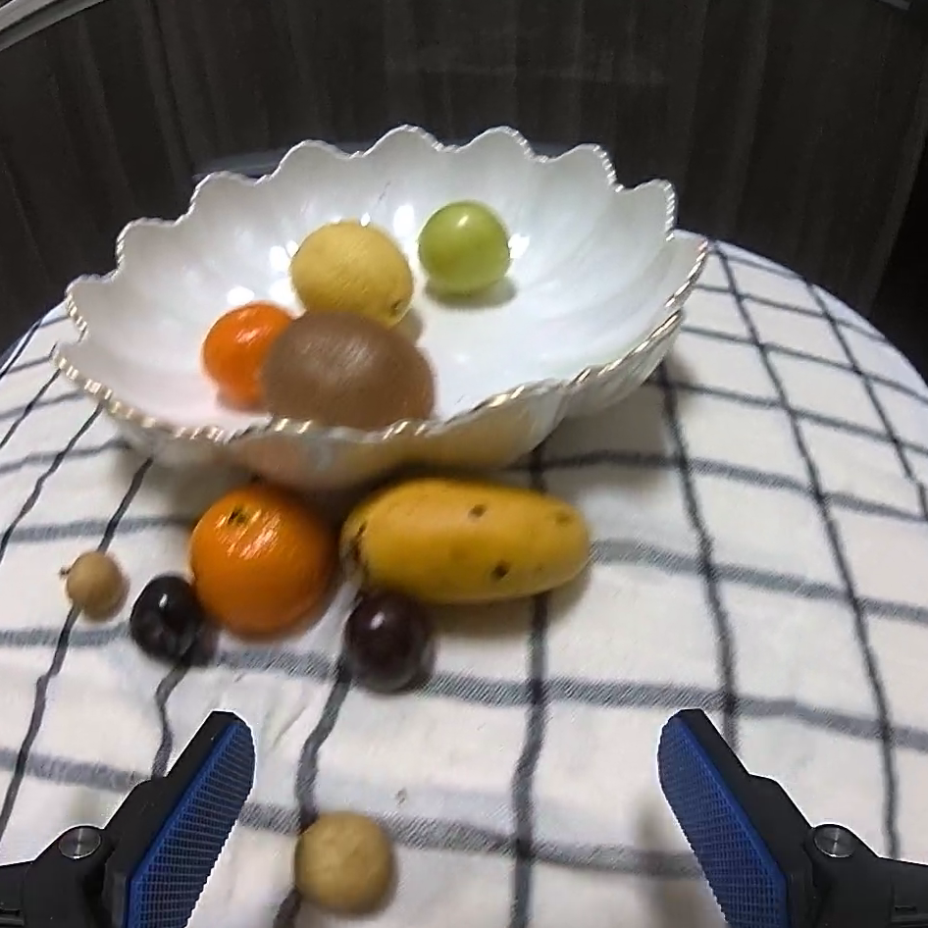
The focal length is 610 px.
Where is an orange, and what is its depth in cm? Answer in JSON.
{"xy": [262, 555], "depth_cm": 17.7}
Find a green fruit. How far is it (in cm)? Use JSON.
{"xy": [464, 245], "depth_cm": 26.6}
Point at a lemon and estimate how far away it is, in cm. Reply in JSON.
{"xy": [349, 268], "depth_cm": 23.9}
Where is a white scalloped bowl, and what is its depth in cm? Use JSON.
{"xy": [590, 303], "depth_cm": 27.7}
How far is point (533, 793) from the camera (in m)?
0.161
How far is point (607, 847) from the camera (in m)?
0.150
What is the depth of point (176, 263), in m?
0.285
